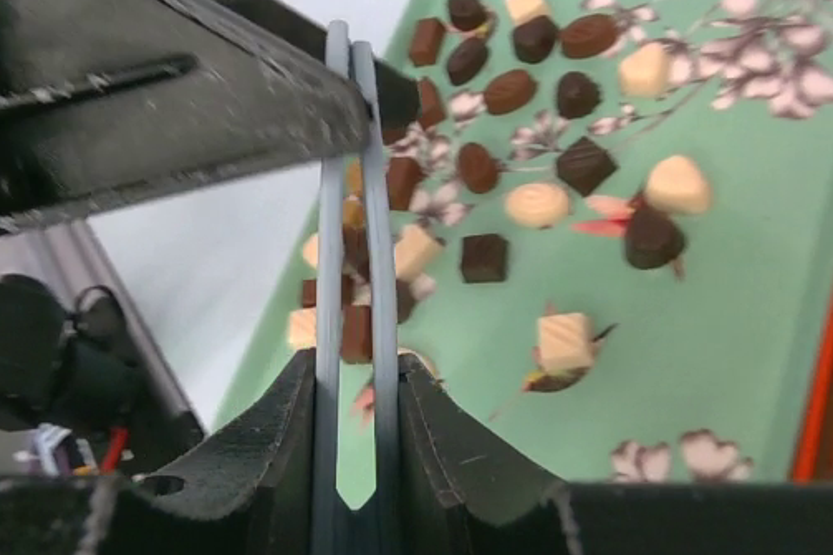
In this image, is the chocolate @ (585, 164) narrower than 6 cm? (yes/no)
Yes.
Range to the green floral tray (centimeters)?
37.1 cm.
